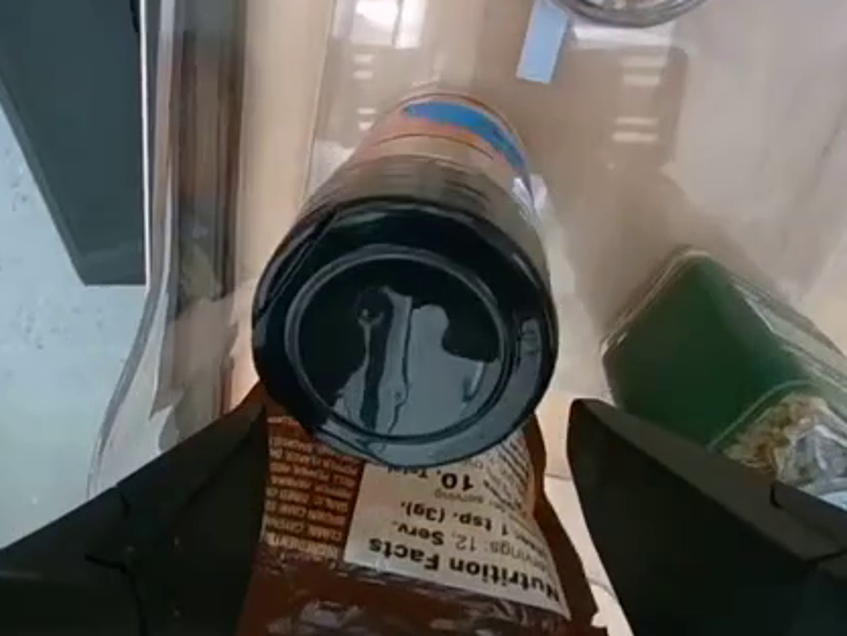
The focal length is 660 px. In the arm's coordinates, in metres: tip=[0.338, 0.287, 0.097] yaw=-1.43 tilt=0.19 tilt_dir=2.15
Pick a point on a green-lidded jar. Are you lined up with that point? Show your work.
Green-lidded jar: at (754, 393)
Spot straight below the gripper: (442, 245)
Gap right in the image ~ 0.062 m
Gap up in the image ~ -0.005 m
Image right, in the arm's axes = (cos(yaw), sin(yaw)) = (cos(-1.43), sin(-1.43)) = (0.140, -0.990)
Image up, in the arm's axes = (-sin(yaw), cos(yaw)) = (0.990, 0.140)
Move = gap right * image right + gap up * image up = 0.062 * (0.140, -0.990) + (-0.005) * (0.990, 0.140) = (0.004, -0.062) m
New position = tip + move = (0.338, 0.287) + (0.004, -0.062) = (0.342, 0.225) m
Length of the move = sqrt(0.004**2 + (-0.062)**2) = 0.062 m
Lined up (within 0.02 m)? 0.062 >= 0.02, so no
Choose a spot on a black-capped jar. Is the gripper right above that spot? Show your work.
Black-capped jar: at (409, 332)
Spot straight below the gripper: (442, 245)
Gap right in the image ~ 0.000 m
Gap up in the image ~ 0.025 m (measured in the arm's xy plane; from this camera angle, the point appears below the landing spot)
Image right, in the arm's axes = (cos(yaw), sin(yaw)) = (cos(-1.43), sin(-1.43)) = (0.140, -0.990)
Image up, in the arm's axes = (-sin(yaw), cos(yaw)) = (0.990, 0.140)
Move = gap right * image right + gap up * image up = 0.000 * (0.140, -0.990) + 0.025 * (0.990, 0.140) = (0.025, 0.004) m
New position = tip + move = (0.338, 0.287) + (0.025, 0.004) = (0.363, 0.291) m
Length of the move = sqrt(0.025**2 + 0.004**2) = 0.025 m
Lined up (within 0.02 m)? 0.025 >= 0.02, so no
